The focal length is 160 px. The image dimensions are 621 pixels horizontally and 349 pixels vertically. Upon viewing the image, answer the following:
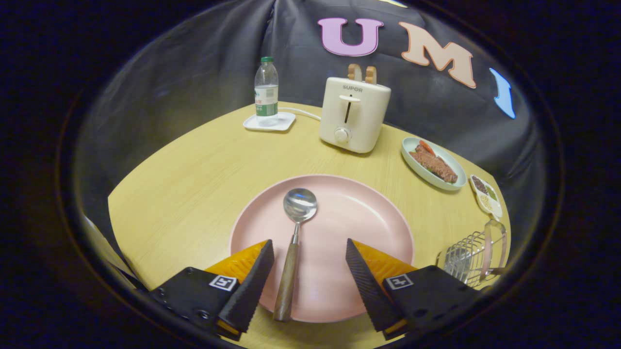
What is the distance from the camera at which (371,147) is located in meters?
0.320

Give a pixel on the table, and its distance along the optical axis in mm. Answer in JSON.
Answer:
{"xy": [194, 194], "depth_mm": 213}

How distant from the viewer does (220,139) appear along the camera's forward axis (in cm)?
34.5

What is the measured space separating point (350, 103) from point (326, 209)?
8.54 inches

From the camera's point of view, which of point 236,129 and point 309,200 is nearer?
point 309,200

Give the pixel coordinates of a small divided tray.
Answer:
(486, 194)

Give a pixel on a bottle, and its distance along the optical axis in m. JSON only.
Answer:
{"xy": [266, 87], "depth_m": 0.319}

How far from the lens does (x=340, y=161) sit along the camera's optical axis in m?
0.307

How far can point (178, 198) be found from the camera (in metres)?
0.203

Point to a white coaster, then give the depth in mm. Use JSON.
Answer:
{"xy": [269, 122], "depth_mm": 405}

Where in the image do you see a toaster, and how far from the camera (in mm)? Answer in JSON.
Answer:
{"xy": [353, 116], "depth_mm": 270}

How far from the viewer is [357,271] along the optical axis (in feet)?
0.333

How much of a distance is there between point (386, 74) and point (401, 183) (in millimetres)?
533

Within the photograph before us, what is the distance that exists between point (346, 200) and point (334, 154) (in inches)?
5.46

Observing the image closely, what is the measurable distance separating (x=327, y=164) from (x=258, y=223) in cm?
17.6

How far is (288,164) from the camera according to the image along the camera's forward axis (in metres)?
0.286

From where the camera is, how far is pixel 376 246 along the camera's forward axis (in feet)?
0.545

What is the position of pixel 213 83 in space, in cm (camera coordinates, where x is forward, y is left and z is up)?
(53.6, 51.9, 57.6)

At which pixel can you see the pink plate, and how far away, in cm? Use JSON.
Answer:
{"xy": [378, 228], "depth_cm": 18.6}

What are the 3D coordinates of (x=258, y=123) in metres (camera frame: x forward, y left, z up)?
(0.408, 0.158, 0.187)

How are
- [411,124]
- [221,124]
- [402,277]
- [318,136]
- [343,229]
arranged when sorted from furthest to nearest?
[411,124]
[221,124]
[318,136]
[343,229]
[402,277]

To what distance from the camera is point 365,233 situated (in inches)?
7.13

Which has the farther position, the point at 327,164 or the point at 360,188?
the point at 327,164
